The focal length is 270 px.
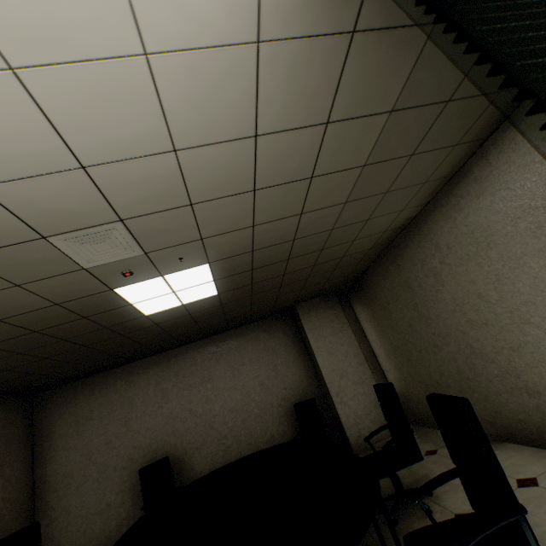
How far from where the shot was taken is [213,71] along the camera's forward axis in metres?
1.30

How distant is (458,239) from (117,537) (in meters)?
6.92

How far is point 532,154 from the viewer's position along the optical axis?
93.4 inches

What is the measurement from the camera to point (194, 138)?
1583mm

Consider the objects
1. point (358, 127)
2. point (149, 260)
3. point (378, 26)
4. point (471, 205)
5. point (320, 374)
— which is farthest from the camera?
point (320, 374)

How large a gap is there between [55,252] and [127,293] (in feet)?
3.36

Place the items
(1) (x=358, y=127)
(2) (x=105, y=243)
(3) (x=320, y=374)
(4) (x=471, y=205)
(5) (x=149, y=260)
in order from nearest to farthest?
(1) (x=358, y=127), (2) (x=105, y=243), (5) (x=149, y=260), (4) (x=471, y=205), (3) (x=320, y=374)

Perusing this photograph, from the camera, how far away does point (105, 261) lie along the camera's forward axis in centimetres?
232

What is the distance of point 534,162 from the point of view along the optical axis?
2.38 metres

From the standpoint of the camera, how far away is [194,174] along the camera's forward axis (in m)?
1.82

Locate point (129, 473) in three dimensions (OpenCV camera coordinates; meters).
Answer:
(-2.58, 3.60, 4.89)

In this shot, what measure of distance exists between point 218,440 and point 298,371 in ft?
6.60

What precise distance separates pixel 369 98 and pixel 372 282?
13.4ft

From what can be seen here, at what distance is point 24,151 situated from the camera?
4.37ft

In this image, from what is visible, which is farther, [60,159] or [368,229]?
[368,229]

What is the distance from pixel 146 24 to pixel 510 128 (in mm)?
3018

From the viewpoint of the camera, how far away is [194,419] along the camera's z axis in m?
5.32

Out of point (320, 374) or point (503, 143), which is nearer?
point (503, 143)

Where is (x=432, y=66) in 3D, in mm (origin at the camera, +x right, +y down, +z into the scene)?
(1001, -1289, 1708)

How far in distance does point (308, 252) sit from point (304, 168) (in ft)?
5.33

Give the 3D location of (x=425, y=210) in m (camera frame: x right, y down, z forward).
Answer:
(2.04, -0.84, 3.65)

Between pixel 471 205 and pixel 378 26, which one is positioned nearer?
pixel 378 26

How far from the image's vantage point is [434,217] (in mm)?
3539
